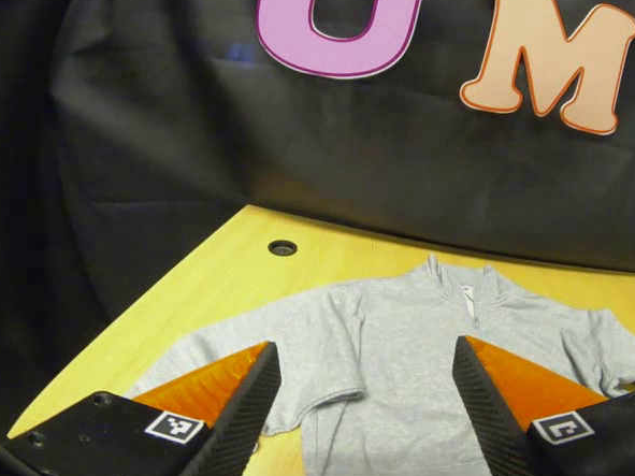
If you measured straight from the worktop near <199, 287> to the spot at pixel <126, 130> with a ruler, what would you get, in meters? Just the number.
0.39
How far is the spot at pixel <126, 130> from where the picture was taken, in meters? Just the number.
0.58
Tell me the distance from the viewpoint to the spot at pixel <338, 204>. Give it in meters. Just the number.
0.64
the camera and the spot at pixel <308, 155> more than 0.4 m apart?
yes
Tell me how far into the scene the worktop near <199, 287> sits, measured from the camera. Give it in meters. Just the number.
0.49
